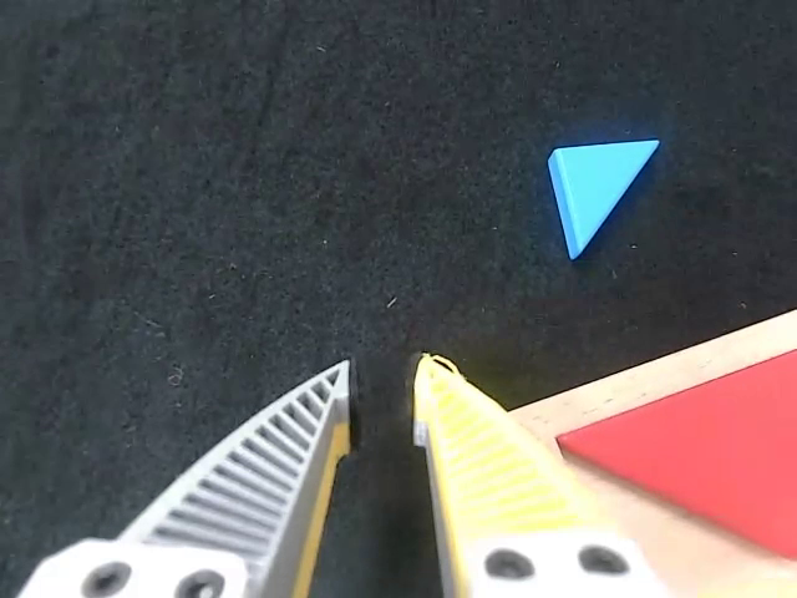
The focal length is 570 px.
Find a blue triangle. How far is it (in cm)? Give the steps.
Location: (598, 188)
Edge pixels: (550, 153), (618, 202)
Size in pixels = sqrt((618 - 550)^2 + (202 - 153)^2) = 84 px
Physical size ≈ 2.5 cm
Distance from the camera = focal length * physical size / size in pixels = 570 * 2.5 / 84 = 17.0 cm
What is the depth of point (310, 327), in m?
0.16
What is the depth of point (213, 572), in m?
0.07
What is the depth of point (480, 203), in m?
0.17
